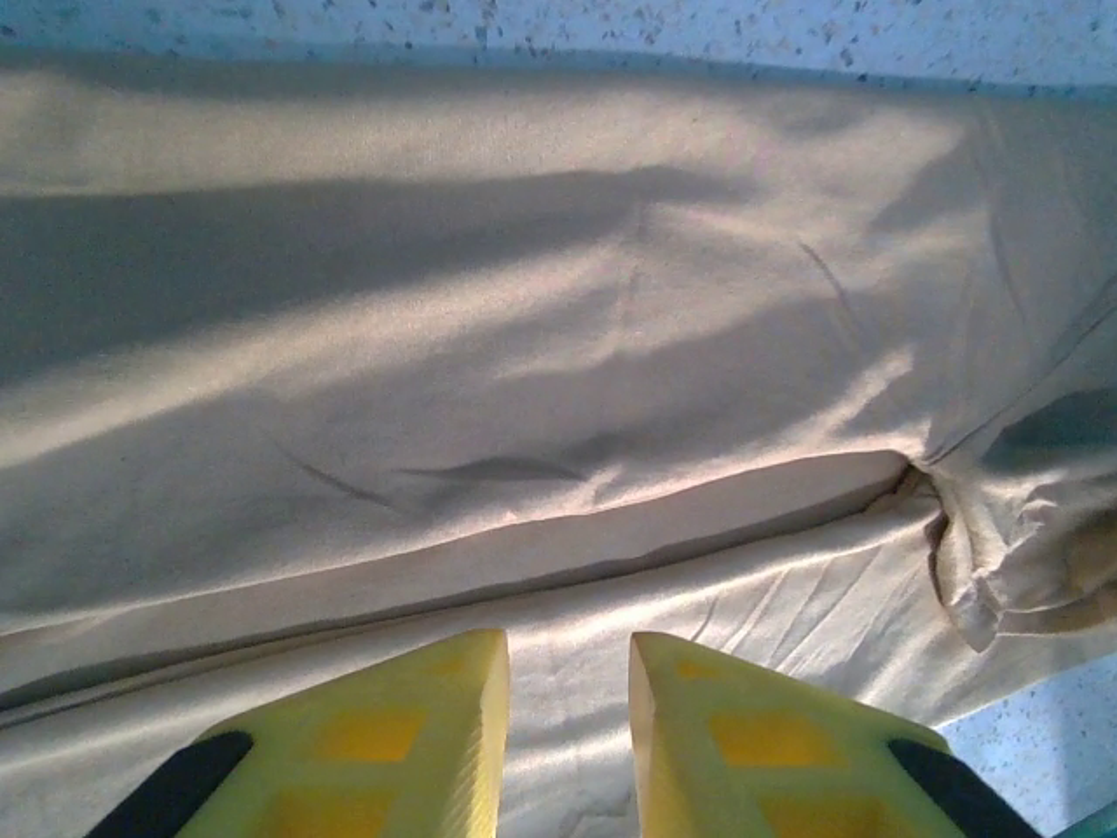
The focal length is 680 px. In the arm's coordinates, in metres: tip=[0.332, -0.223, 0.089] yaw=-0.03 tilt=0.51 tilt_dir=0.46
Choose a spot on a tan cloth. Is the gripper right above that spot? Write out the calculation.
Tan cloth: pixel (370, 348)
Spot straight below the gripper: (428, 496)
Error right in the picture ≈ -0.011 m
Error up in the picture ≈ 0.036 m
Picture right, in the arm's axes = (cos(yaw), sin(yaw)) = (cos(-0.03), sin(-0.03)) = (1.000, -0.030)
Picture up, in the arm's axes = (-sin(yaw), cos(yaw)) = (0.030, 1.000)
Move = error right · picture right + error up · picture up = -0.011 · (1.000, -0.030) + 0.036 · (0.030, 1.000) = (-0.010, 0.036) m
New position = tip + move = (0.332, -0.223) + (-0.010, 0.036) = (0.322, -0.187) m
Distance to move = √((-0.010)² + 0.036²) = 0.037 m
Lined up (within 0.02 m)? 0.037 ≥ 0.02, so no
